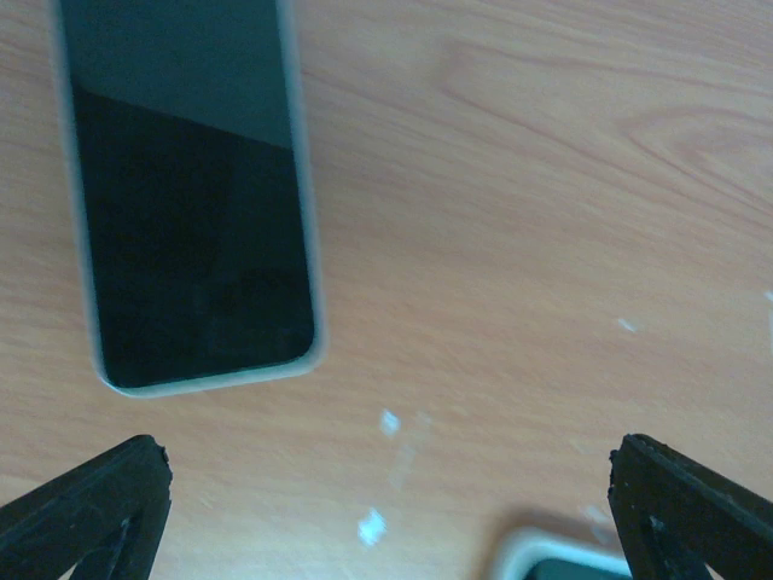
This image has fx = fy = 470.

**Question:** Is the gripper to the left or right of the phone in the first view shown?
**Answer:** Right.

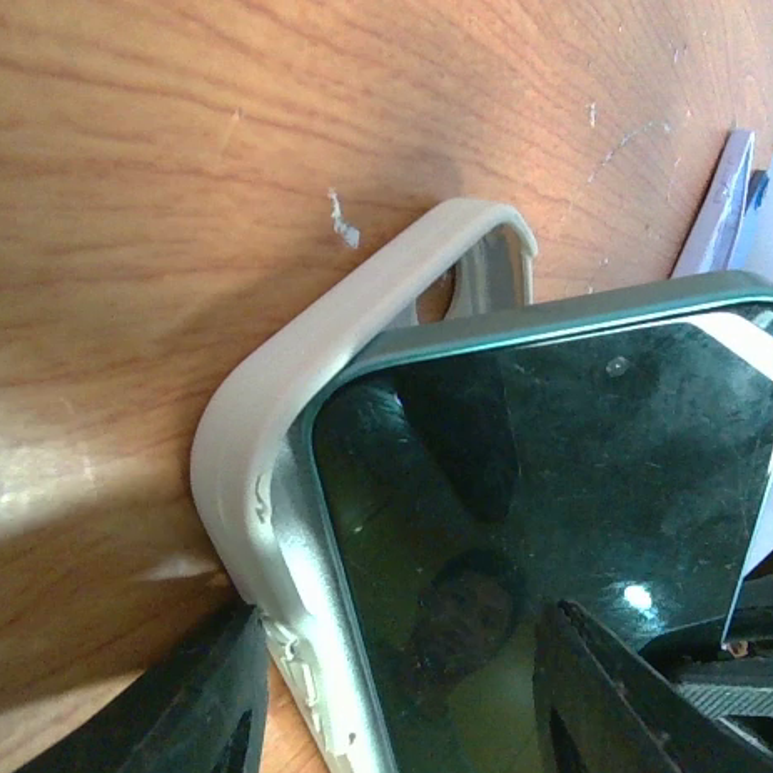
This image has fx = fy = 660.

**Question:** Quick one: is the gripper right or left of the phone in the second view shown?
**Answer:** Left.

